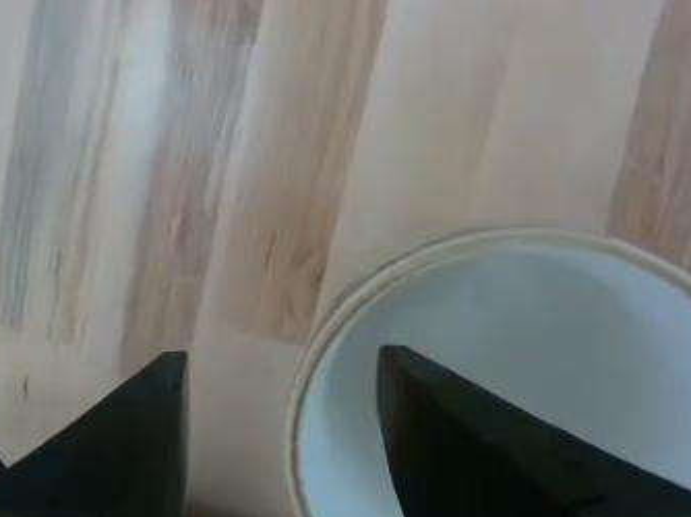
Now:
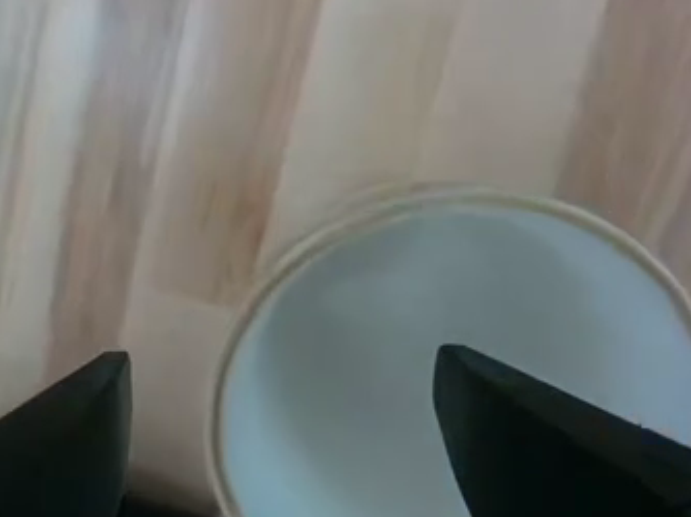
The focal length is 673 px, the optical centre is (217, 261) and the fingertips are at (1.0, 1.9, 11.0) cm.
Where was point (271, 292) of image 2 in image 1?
[342, 325]
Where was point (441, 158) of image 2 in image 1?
[493, 202]
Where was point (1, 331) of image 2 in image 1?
[74, 367]
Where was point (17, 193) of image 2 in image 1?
[90, 238]
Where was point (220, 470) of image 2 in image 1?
[299, 493]
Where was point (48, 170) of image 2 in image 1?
[119, 217]
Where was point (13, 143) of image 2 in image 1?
[87, 193]
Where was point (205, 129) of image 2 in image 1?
[266, 178]
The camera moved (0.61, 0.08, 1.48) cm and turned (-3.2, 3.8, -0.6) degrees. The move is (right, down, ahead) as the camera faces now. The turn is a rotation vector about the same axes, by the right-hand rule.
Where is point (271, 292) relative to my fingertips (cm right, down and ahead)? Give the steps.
Match in image 1: (342, 325)
Lens distortion: small
Corrected for the turn = (342, 325) rotated by (3.2, -3.8, 0.6) degrees = (295, 288)
Parallax in x = 295 - 271 = 24 px
Pixels from centre = 295 - 217 = 78 px
Depth = (focal length · move right - pixels from centre · move ahead) / parallax = (673 · 0.61 - 78 · 1.48) / 24 = (410.53 - 115.44) / 24 = 295.09 / 24 = 12.3 cm
Right of the camera = (x - centre x) · depth / focal length = (271 - 217) · 12.3 / 673 = 1.0 cm
Down from the camera = (y - centre y) · depth / focal length = (292 - 261) · 12.3 / 673 = 0.6 cm
Offset = (right, down, depth) - fingertips = (1.0, 0.6, 12.3) - (1.0, 1.9, 11.0) = (0.0, -1.3, 1.3) cm
Would closing now pinch that exact spot? no
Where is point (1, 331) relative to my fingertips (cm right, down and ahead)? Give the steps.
Match in image 1: (74, 367)
Lens distortion: small
Corrected for the turn = (74, 367) rotated by (3.2, -3.8, 0.6) degrees = (27, 328)
Parallax in x = 27 - 1 = 26 px
Pixels from centre = 27 - 217 = -190 px
Depth = (focal length · move right - pixels from centre · move ahead) / parallax = (673 · 0.61 - (-190) · 1.48) / 26 = (410.53 - (-281.2)) / 26 = 691.73 / 26 = 26.6 cm
Right of the camera = (x - centre x) · depth / focal length = (1 - 217) · 26.6 / 673 = -8.5 cm
Down from the camera = (y - centre y) · depth / focal length = (331 - 261) · 26.6 / 673 = 2.8 cm
Offset = (right, down, depth) - fingertips = (-8.5, 2.8, 26.6) - (1.0, 1.9, 11.0) = (-9.5, 0.9, 15.6) cm
Would closing now pinch that exact spot? no
